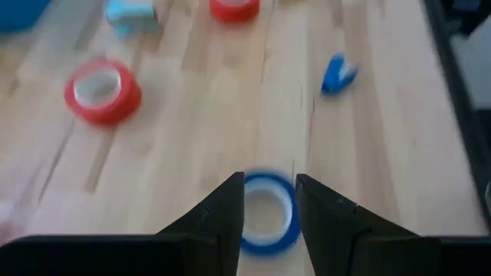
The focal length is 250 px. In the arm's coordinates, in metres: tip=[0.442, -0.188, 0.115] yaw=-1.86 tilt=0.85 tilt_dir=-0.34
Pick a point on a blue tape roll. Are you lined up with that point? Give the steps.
Blue tape roll: pixel (268, 217)
Where the gripper would land if it went straight down: (255, 223)
Gap right in the image ≈ 0.010 m
Gap up in the image ≈ 0.005 m
Image right, in the arm's axes = (cos(yaw), sin(yaw)) = (cos(-1.86), sin(-1.86)) = (-0.285, -0.958)
Image up, in the arm's axes = (-sin(yaw), cos(yaw)) = (0.958, -0.285)
Move = gap right * image right + gap up * image up = 0.010 * (-0.285, -0.958) + 0.005 * (0.958, -0.285) = (0.002, -0.011) m
New position = tip + move = (0.442, -0.188) + (0.002, -0.011) = (0.444, -0.199) m
Distance to move = sqrt(0.002^2 + (-0.011)^2) = 0.011 m
Lined up (within 0.02 m)? 0.011 < 0.02, so yes
